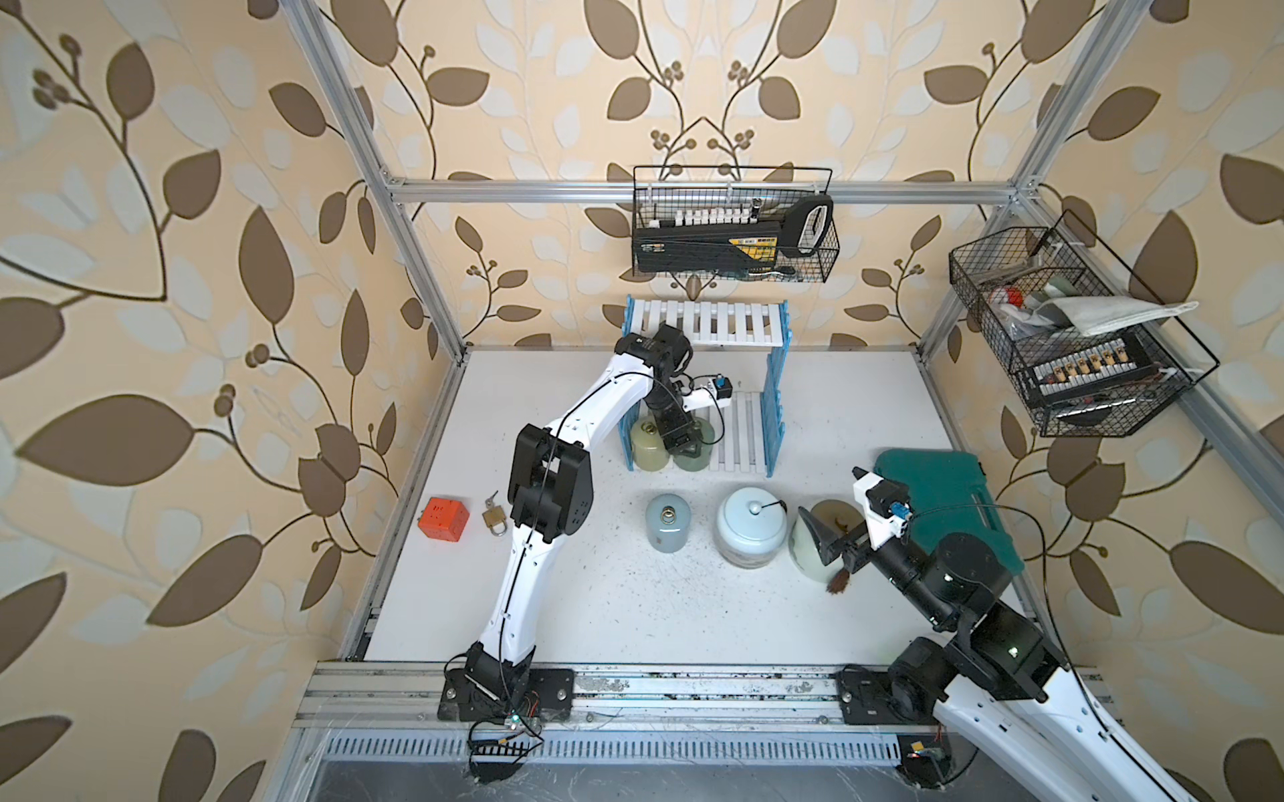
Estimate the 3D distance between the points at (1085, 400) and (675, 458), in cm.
66.4
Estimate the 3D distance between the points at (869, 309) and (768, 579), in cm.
67.6
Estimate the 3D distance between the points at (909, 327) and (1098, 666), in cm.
74.9
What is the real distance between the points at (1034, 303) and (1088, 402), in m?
0.175
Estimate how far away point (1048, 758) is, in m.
0.560
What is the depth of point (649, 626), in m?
0.827
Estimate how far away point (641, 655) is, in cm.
79.9
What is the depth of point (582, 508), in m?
0.612
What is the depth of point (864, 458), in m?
1.032
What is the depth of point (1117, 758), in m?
0.464
